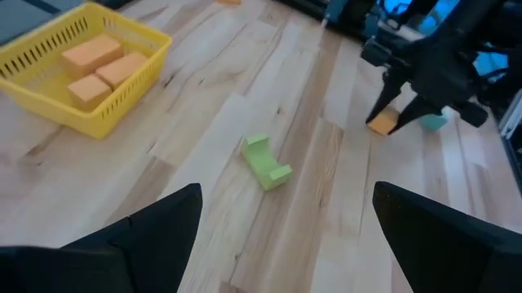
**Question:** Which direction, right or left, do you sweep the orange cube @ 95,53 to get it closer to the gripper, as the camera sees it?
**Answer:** Right.

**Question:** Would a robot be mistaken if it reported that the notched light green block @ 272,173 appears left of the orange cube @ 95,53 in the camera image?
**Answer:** Yes.

